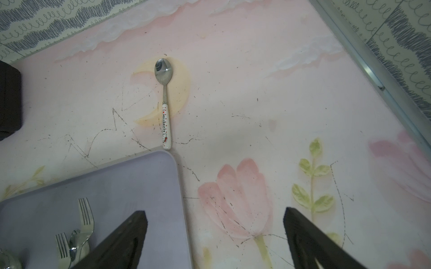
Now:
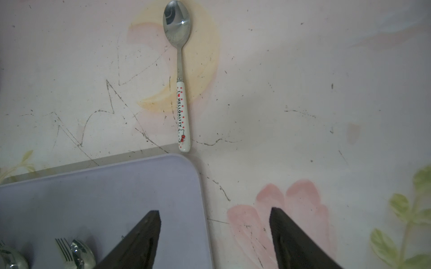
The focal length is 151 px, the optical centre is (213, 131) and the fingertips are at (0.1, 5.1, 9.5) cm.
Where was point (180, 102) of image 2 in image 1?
[164, 116]
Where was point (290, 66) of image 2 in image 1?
[232, 90]
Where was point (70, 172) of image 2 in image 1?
[75, 176]
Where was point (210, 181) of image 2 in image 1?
[185, 169]
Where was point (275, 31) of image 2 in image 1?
[222, 72]
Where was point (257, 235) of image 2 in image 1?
[220, 204]
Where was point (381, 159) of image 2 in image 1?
[290, 139]
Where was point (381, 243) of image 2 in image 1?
[299, 193]
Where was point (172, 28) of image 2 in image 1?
[160, 73]
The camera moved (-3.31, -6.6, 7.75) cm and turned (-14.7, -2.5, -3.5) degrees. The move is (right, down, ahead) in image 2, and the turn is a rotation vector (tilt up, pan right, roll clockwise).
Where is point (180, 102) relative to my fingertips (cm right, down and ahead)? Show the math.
Same point in image 1: (164, 116)
Lens distortion: small
Corrected for the turn = (164, 116) rotated by (14.7, 2.5, 3.5) degrees = (171, 72)
Shift in y = 72 − 102 = -30 px
Pixels from centre = 72 − 131 = -59 px
Depth = (focal length × move down − pixels from centre × move ahead) / shift = (151 × (-6.6) − (-59) × 7.75) / (-30) = (-996.6 − (-457.25)) / (-30) = -539.35 / (-30) = 18.0 cm
Right of the camera ≈ -3.9 cm
Down from the camera ≈ -3.3 cm
From the fingertips = (right, down, depth) − fingertips = (-3.9, -3.3, 18.0) − (0.1, 5.1, 9.5) = (-4.0, -8.4, 8.5) cm
Is that point where the fingertips would close? no
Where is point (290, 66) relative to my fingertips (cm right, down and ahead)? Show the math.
Same point in image 1: (232, 90)
Lens distortion: small
Corrected for the turn = (232, 90) rotated by (14.7, 2.5, 3.5) degrees = (245, 45)
Shift in x = 245 − 290 = -45 px
Pixels from centre = 245 − 213 = 32 px
Depth = (focal length × move right − pixels from centre × move ahead) / shift = (151 × (-3.31) − 32 × 7.75) / (-45) = (-499.81 − 248) / (-45) = -747.81 / (-45) = 16.6 cm
Right of the camera ≈ 8.4 cm
Down from the camera ≈ -6.7 cm
From the fingertips = (right, down, depth) − fingertips = (8.4, -6.7, 16.6) − (0.1, 5.1, 9.5) = (8.3, -11.8, 7.1) cm
Is that point where the fingertips would close? no
